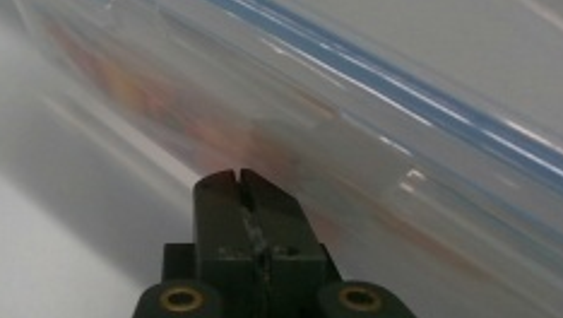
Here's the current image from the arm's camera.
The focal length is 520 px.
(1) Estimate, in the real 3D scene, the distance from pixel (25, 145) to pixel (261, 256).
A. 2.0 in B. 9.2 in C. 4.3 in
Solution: C
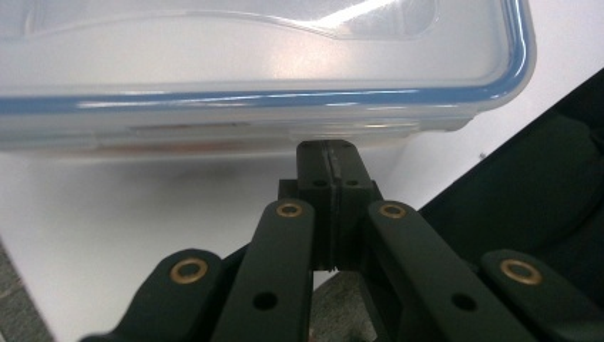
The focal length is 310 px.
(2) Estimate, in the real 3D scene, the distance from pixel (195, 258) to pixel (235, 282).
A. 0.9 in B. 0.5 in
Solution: B
